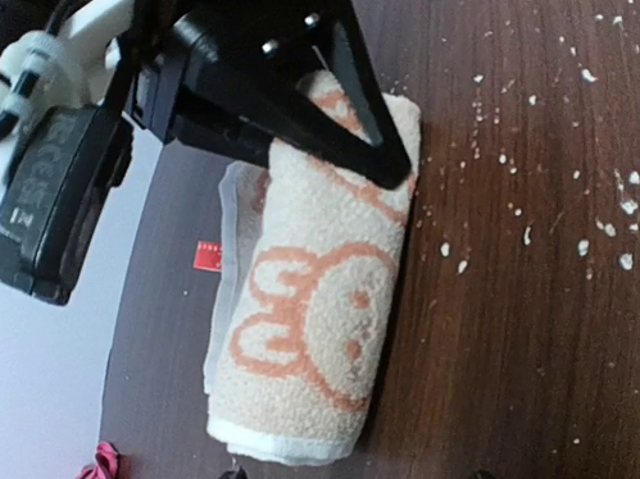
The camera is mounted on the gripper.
<question>Is the spot at x=135, y=331 nearer to the point the photo was taken from than the spot at x=468, y=249? Return a boolean.</question>
<answer>false</answer>
<question>Who's closer to the camera, the spot at x=162, y=114 or the spot at x=545, y=220?</question>
<answer>the spot at x=545, y=220</answer>
<question>How far does the camera sit from the spot at x=431, y=451?</question>
<answer>4.6 inches</answer>
<question>What is the depth value of the spot at x=280, y=388?</question>
<answer>4.5 inches</answer>
<question>Let me know the depth of the spot at x=248, y=89.</question>
<answer>4.5 inches</answer>
<question>Between the spot at x=135, y=331 and the spot at x=431, y=451, how far is it?</question>
<answer>15.8 inches</answer>
<question>How long would a straight line from the spot at x=162, y=114 to the spot at x=468, y=249 be?</question>
<answer>4.6 inches</answer>
